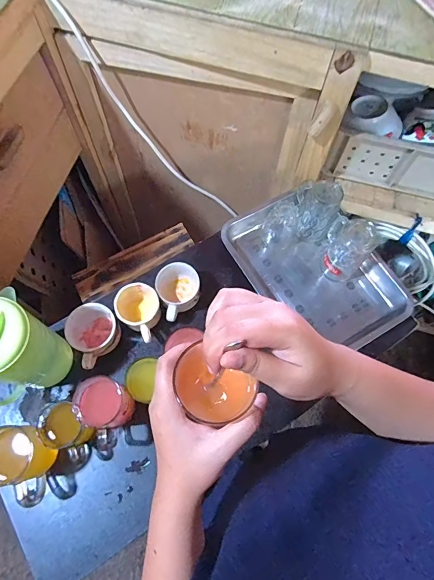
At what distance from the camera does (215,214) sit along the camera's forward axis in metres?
1.066

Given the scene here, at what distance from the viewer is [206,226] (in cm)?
114.0

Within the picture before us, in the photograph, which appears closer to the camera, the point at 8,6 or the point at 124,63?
the point at 8,6

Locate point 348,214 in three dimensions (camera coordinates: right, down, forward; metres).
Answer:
(0.338, -0.194, 0.921)

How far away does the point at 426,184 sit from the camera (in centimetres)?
83.0

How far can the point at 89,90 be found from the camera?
77.6 centimetres

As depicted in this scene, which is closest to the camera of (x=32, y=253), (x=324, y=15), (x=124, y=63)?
(x=324, y=15)

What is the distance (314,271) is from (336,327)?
125 millimetres

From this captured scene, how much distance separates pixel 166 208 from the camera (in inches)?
44.41

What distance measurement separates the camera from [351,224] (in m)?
0.643

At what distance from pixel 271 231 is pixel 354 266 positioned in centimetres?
17.5

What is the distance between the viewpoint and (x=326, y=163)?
0.840 metres

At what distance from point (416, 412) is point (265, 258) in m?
0.473

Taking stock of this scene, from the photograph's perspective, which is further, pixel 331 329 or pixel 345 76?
pixel 331 329

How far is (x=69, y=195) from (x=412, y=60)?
2.783 ft

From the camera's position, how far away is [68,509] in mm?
575

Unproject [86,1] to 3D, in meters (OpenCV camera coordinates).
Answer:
(-0.224, -0.493, 0.620)

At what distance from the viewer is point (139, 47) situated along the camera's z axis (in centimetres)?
66.5

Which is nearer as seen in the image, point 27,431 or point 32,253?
point 27,431

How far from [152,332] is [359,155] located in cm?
59.7

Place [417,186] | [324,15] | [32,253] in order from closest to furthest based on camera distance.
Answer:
[324,15], [417,186], [32,253]

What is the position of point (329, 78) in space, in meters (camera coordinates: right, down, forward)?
(0.189, -0.357, 0.606)

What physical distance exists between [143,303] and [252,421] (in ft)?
1.450
